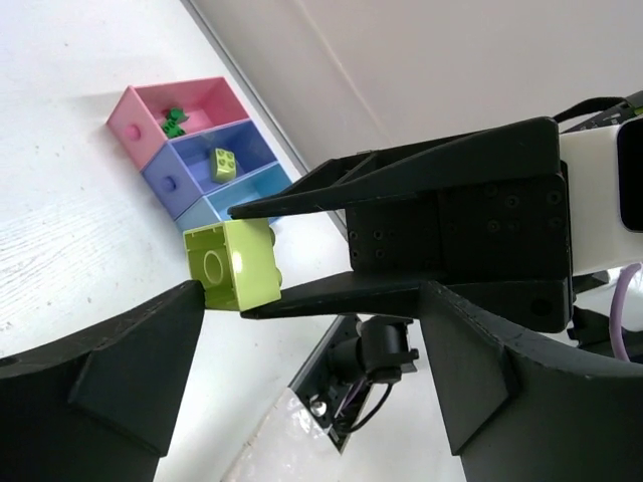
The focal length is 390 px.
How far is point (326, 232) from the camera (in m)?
0.735
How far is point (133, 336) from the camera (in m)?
0.096
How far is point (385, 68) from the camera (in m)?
0.676
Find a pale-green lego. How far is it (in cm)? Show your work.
Location: (231, 256)
Edge pixels: (226, 221), (242, 311)
Size in the image = √((242 − 226)² + (311 − 221)²) = 91 px
Actual size ≈ 3.2 cm
Distance from the camera = focal length × actual size ÷ size in the image = 390 × 3.2 ÷ 91 = 13.7 cm
